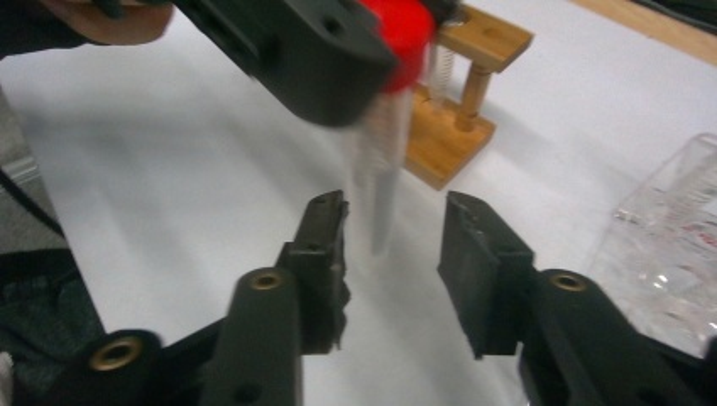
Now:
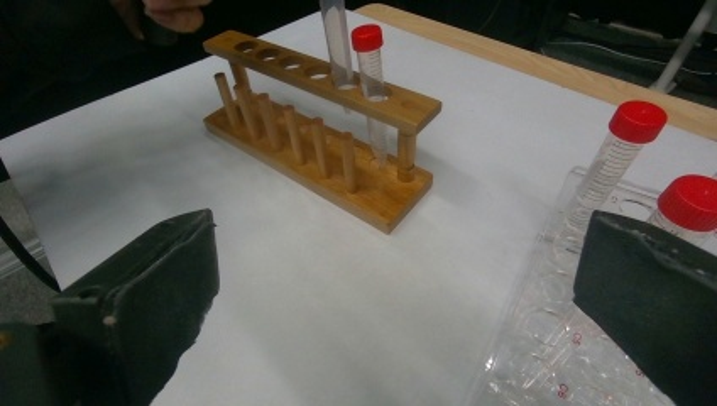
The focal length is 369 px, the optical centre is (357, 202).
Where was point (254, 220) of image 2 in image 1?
[282, 159]
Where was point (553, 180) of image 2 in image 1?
[634, 147]
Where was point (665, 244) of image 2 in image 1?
on the gripper
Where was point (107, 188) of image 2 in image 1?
[112, 105]
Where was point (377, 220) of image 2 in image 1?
[429, 173]
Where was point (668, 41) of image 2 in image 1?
out of view
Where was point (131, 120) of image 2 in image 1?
hidden
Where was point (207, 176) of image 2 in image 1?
[228, 102]
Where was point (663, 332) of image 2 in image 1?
on the gripper
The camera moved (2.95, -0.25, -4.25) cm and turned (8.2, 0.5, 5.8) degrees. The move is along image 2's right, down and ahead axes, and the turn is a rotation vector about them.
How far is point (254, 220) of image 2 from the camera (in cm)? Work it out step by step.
Match in image 1: (282, 159)
Lens distortion: small
Corrected for the turn = (282, 159) rotated by (-8.2, -0.5, -5.8) degrees = (278, 220)
Parallax in x = 278 − 254 = 24 px
Pixels from centre = 278 − 357 = -79 px
Depth = (focal length × move right − pixels from centre × move ahead) ÷ parallax = (369 × 2.95 − (-79) × (-4.25)) ÷ 24 = (1088.55 − 335.75) ÷ 24 = 752.8 ÷ 24 = 31.4 cm
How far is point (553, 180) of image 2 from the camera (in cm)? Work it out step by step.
Match in image 1: (634, 147)
Lens distortion: small
Corrected for the turn = (634, 147) rotated by (-8.2, -0.5, -5.8) degrees = (620, 173)
Parallax in x = 620 − 553 = 67 px
Pixels from centre = 620 − 357 = 263 px
Depth = (focal length × move right − pixels from centre × move ahead) ÷ parallax = (369 × 2.95 − 263 × (-4.25)) ÷ 67 = (1088.55 − (-1117.75)) ÷ 67 = 2206.3 ÷ 67 = 32.9 cm
